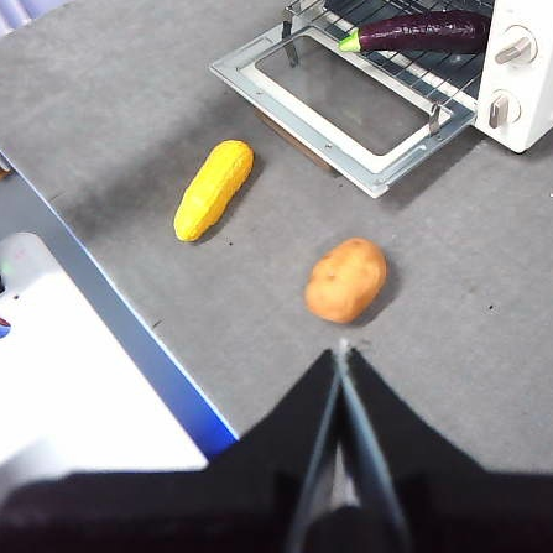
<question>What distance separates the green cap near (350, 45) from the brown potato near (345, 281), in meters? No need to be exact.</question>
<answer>roughly 0.28 meters</answer>
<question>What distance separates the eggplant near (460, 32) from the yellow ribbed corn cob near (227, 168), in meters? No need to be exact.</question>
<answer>roughly 0.28 meters</answer>
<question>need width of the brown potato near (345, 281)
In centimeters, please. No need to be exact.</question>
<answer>roughly 6 centimeters</answer>
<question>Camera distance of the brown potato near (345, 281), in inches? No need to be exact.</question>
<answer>roughly 20 inches</answer>
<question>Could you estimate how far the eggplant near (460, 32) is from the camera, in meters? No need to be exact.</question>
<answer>roughly 0.57 meters</answer>
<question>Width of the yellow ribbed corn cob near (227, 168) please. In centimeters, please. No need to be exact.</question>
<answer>roughly 4 centimeters</answer>
